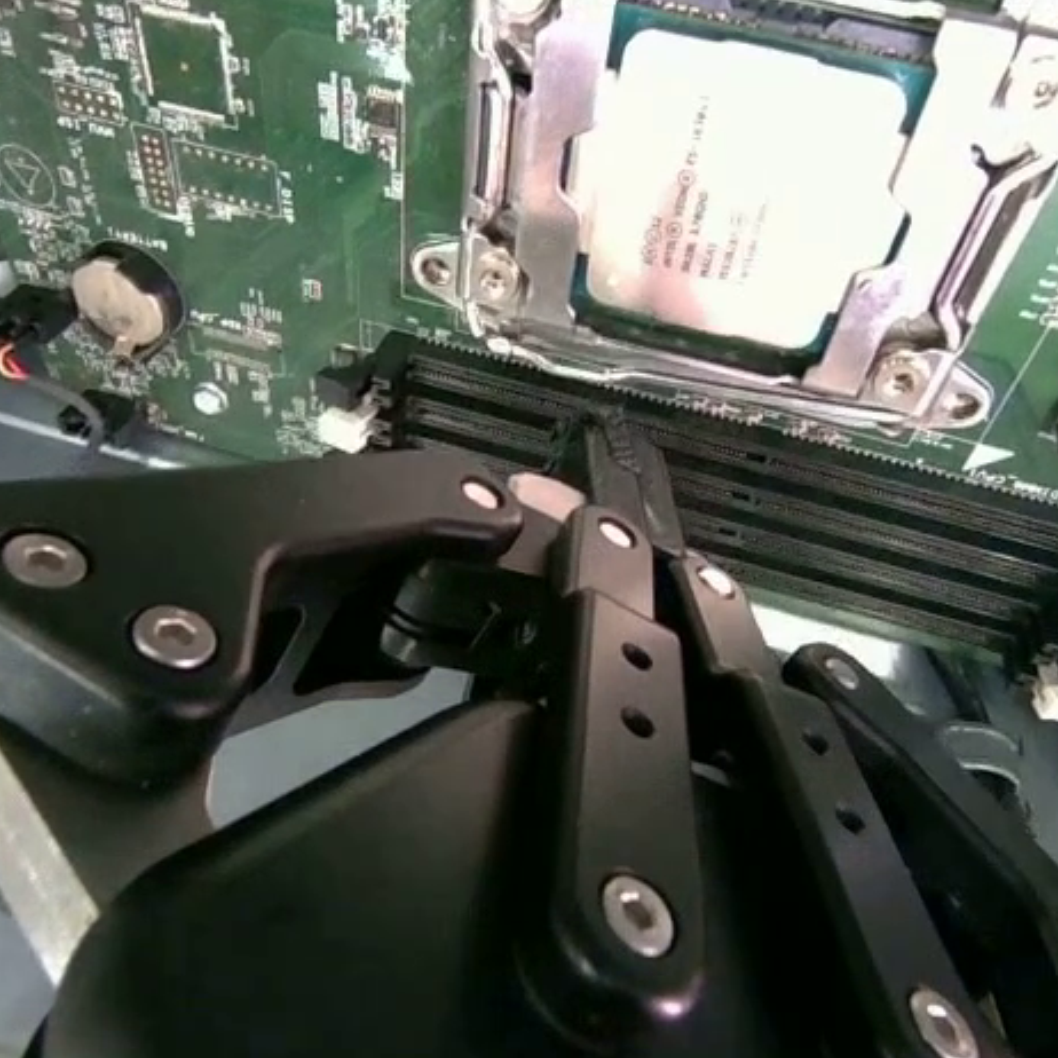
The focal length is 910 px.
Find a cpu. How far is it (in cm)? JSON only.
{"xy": [761, 179], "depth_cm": 13.1}
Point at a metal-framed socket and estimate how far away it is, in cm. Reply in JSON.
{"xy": [523, 193], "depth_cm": 14.3}
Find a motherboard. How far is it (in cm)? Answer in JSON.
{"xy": [225, 193], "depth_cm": 16.6}
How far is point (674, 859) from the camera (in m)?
0.071
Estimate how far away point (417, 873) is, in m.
0.068
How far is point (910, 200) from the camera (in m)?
0.128
